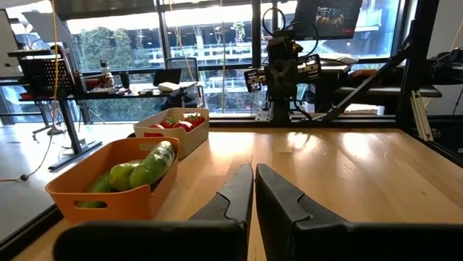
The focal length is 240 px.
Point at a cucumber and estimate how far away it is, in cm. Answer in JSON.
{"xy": [152, 169], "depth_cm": 35.3}
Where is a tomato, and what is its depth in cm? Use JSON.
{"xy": [182, 124], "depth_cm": 61.6}
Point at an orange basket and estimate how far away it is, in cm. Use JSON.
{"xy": [134, 204], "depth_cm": 31.5}
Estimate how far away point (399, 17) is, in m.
2.987
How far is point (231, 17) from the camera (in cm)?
307.9
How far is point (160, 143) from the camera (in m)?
0.479
